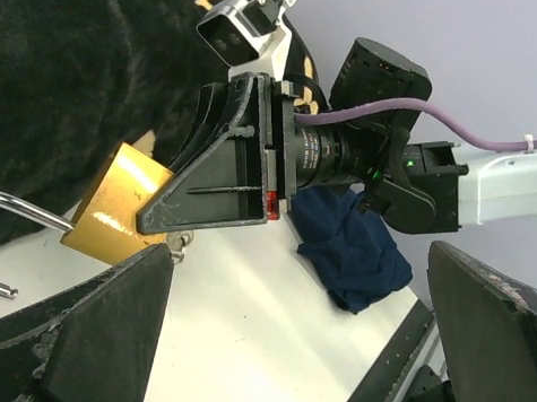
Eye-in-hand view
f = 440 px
Relative to the jaws, the side-to-side position of the open-shackled padlock is 112 mm left.
In the gripper's forward direction, the gap from the tips to the open-shackled padlock measures 62 mm.
